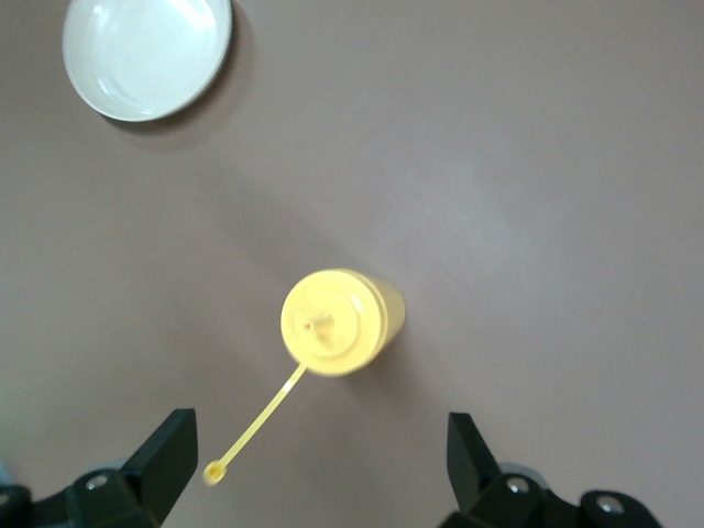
Question: ok so the yellow squeeze bottle near (336, 319) and the cream-white plate near (146, 50), which one is further away from the camera in this shot
a. the yellow squeeze bottle b. the cream-white plate
Answer: b.

Question: Report the depth value at the spot at pixel (612, 144).
a. 37 cm b. 63 cm
Answer: a.

Question: what depth is the spot at pixel (249, 486) at
a. 23 cm b. 42 cm c. 77 cm d. 12 cm
Answer: b.

Question: For this image, determine the depth of the spot at pixel (243, 410).
a. 42 cm b. 91 cm
Answer: a.

Question: camera to the spot at pixel (232, 106) distance pls
a. 25 cm b. 45 cm c. 80 cm d. 143 cm
Answer: b.

Question: From where the camera stands, is the spot at pixel (504, 405) or the spot at pixel (163, 304) closer?
a. the spot at pixel (504, 405) b. the spot at pixel (163, 304)
Answer: a.

